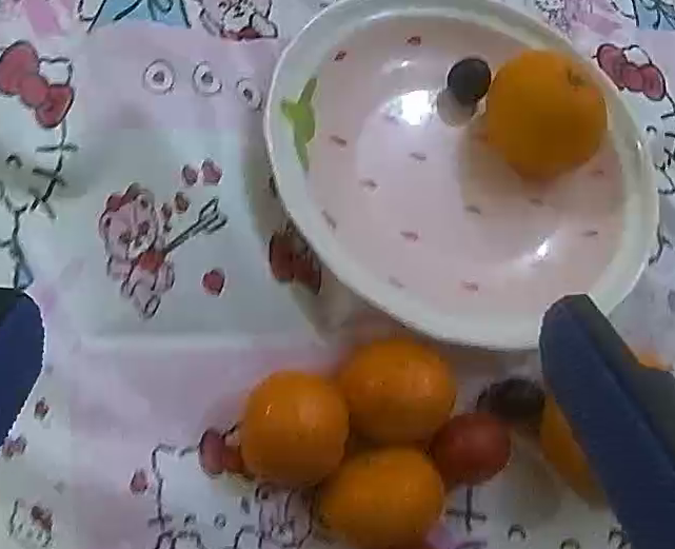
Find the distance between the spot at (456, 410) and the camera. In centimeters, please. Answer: Estimated at 26.9 cm.
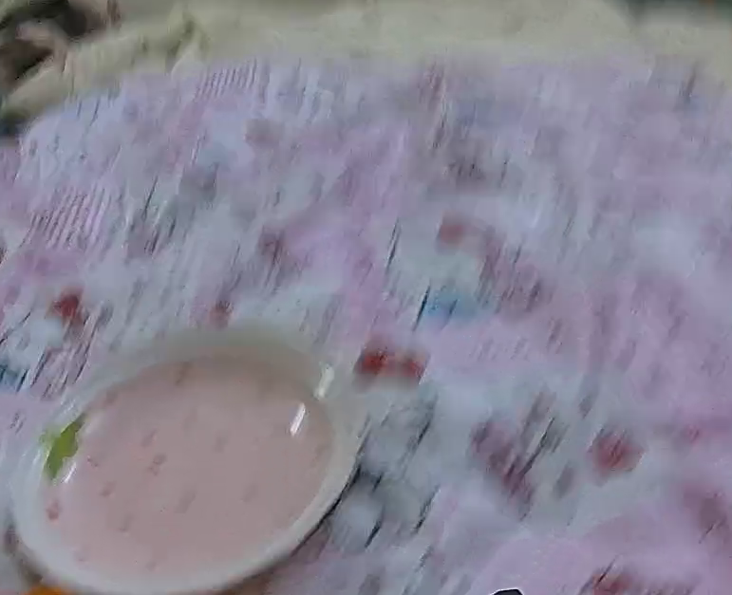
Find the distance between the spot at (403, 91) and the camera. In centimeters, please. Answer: Estimated at 63.3 cm.
